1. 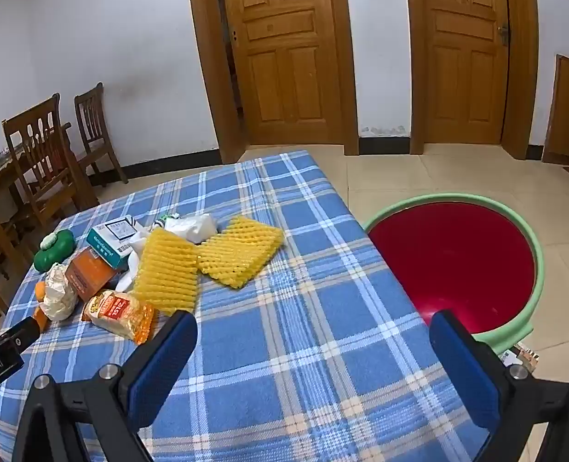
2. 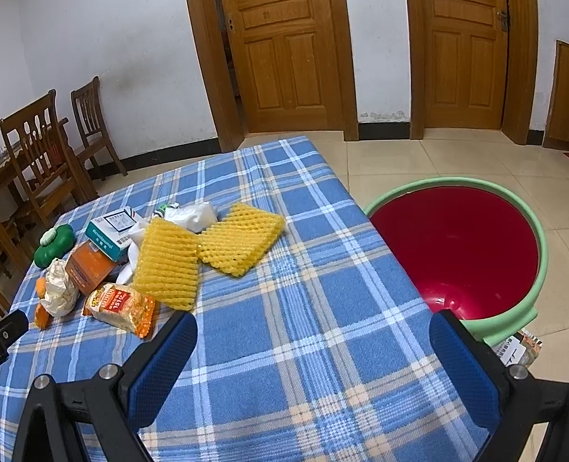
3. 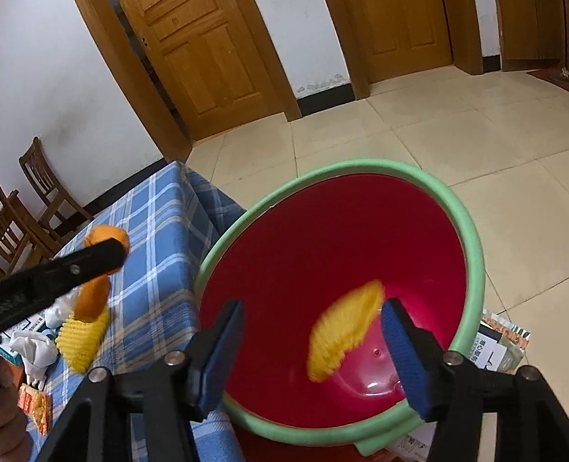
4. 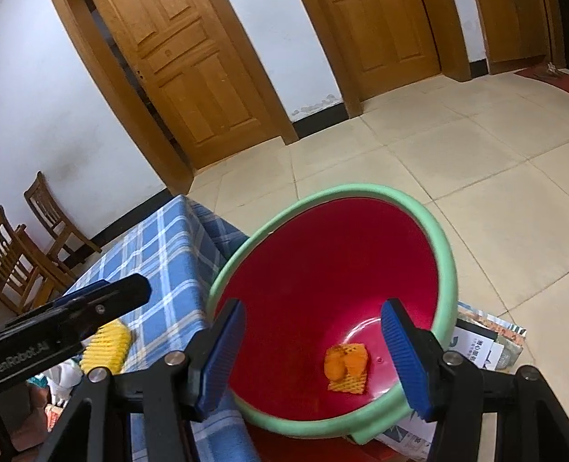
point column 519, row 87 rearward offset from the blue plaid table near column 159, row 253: 32.7 inches.
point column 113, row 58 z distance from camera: 56.6 inches.
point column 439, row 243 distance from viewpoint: 7.5 inches.
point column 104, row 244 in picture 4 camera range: 86.5 inches.
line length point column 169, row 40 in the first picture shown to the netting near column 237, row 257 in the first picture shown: 77.8 inches.
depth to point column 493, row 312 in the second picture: 13.9 inches.
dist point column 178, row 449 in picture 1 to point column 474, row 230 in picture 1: 17.5 inches.
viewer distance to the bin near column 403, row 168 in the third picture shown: 8.6 inches.
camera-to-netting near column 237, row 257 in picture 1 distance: 10.8 inches.
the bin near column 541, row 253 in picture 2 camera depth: 8.4 inches.
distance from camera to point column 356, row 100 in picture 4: 64.0 inches.
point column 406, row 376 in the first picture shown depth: 6.4 inches.
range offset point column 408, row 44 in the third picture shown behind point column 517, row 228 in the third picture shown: 33.8 inches.
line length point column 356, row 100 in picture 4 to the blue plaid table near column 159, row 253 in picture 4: 65.1 inches.
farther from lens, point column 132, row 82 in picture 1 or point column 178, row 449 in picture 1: Point column 132, row 82 in picture 1.
